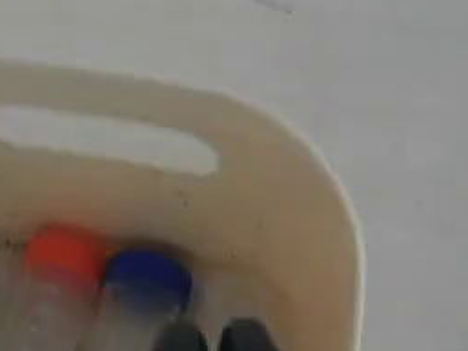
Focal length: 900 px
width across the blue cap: 0.04 m
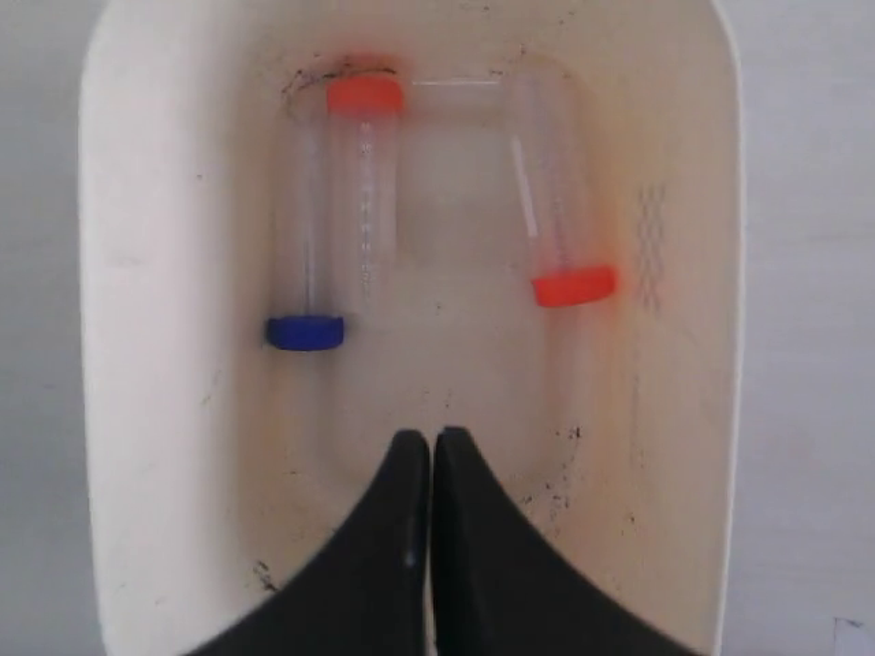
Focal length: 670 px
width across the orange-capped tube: 0.03 m
